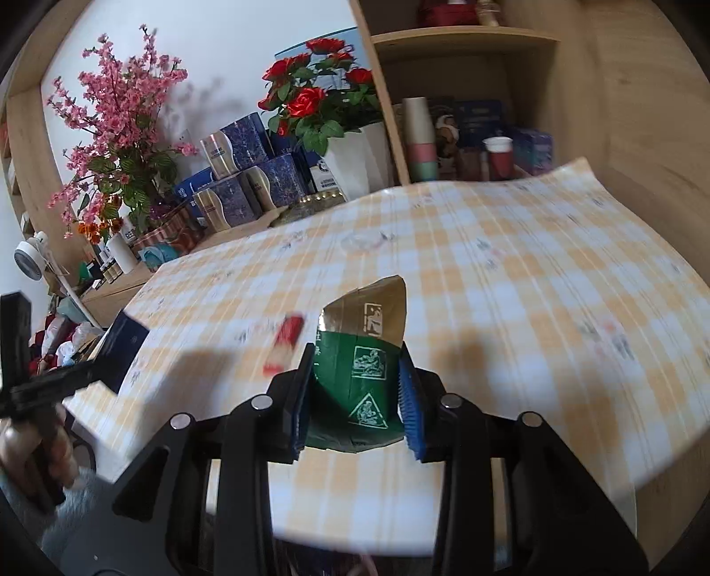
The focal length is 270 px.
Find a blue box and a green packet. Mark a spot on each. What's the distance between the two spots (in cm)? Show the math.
Blue box: at (531, 145), depth ~ 52.0 cm
Green packet: at (360, 328), depth ~ 10.1 cm
Offset in the image plane ~ 57.6 cm
Depth offset = 52.0 - 10.1 = 41.9 cm
Total distance = sqrt(offset in the image plane**2 + depth offset**2) = sqrt(57.6**2 + 41.9**2) = 71.2 cm
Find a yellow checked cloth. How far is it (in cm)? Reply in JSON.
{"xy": [546, 301], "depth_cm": 24.1}
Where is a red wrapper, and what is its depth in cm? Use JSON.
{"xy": [277, 363], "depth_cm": 28.0}
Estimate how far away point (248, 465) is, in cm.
4.9
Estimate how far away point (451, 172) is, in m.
0.618
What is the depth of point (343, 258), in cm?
42.0
